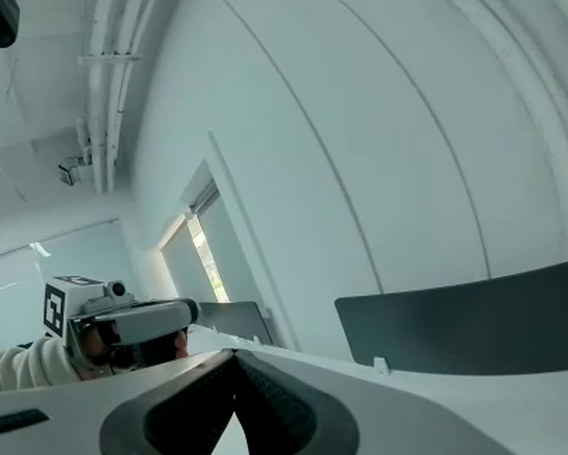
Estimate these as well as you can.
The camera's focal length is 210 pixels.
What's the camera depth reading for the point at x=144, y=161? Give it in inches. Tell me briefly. 70.8 inches from the camera.
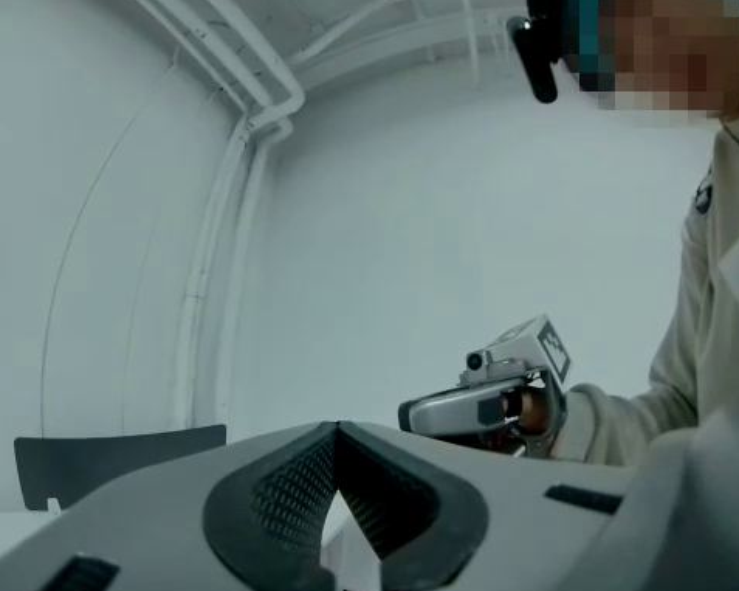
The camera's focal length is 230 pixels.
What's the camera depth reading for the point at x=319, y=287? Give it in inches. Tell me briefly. 47.1 inches from the camera.
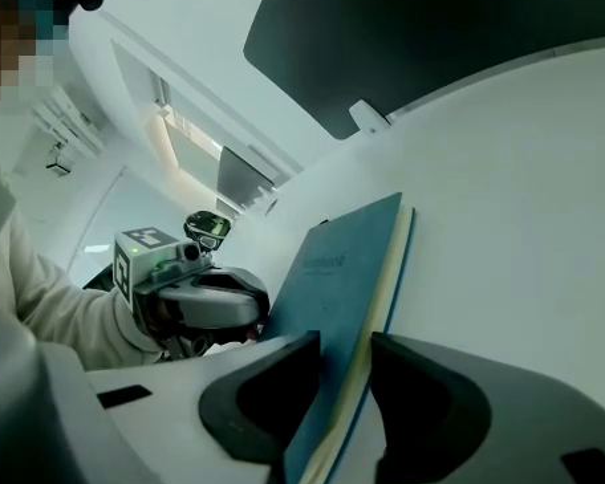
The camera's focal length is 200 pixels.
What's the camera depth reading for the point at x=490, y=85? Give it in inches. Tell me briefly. 4.6 inches from the camera.
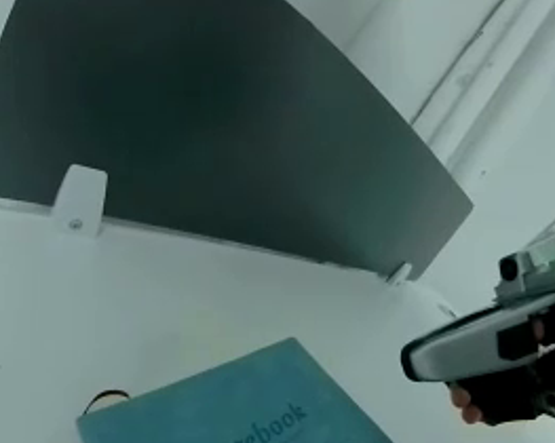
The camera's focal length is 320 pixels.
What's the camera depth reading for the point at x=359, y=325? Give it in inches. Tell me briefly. 15.5 inches from the camera.
